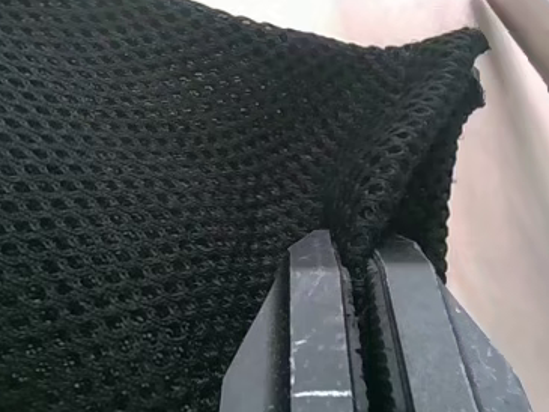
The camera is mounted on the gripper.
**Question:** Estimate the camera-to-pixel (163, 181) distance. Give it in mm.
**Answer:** 113

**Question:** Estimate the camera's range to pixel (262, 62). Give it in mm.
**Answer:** 136

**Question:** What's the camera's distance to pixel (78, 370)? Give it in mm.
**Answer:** 84

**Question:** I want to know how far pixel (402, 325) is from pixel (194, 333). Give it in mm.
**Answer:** 39

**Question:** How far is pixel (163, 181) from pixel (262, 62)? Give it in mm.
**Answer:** 41

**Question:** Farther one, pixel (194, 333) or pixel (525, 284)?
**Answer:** pixel (525, 284)

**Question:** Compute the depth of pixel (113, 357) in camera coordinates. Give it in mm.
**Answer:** 87

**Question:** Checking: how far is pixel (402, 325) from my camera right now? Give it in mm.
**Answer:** 67

